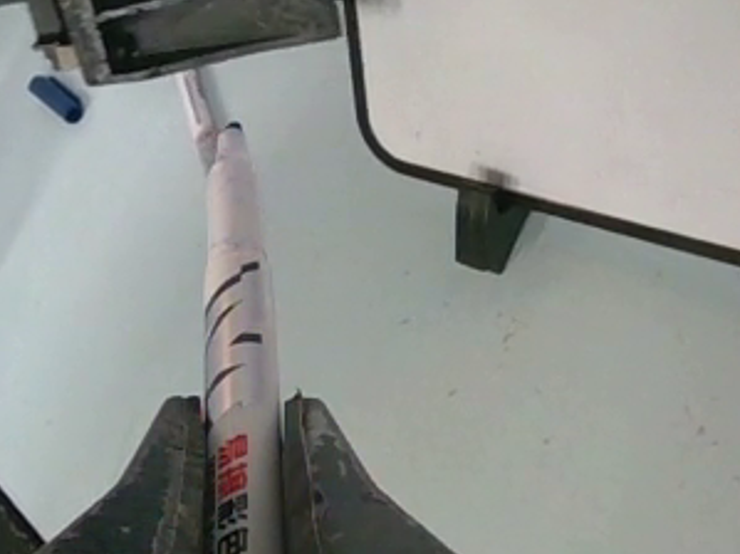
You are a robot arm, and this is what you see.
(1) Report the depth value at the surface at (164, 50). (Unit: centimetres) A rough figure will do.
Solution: Around 36 cm.
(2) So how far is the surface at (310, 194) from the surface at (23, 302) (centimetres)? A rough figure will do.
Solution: Around 17 cm.
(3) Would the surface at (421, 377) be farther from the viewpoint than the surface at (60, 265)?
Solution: No.
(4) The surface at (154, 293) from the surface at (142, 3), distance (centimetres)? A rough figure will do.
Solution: Around 17 cm.
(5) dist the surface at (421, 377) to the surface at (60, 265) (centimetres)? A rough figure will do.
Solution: Around 22 cm.
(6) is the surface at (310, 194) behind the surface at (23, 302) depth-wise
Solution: No.
